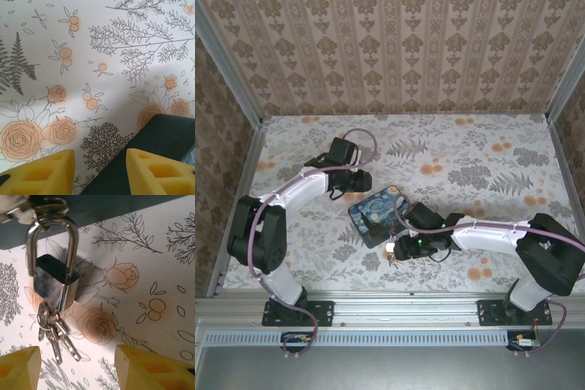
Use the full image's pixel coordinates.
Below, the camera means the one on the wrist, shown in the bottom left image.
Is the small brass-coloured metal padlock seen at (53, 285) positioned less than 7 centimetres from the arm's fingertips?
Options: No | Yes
Yes
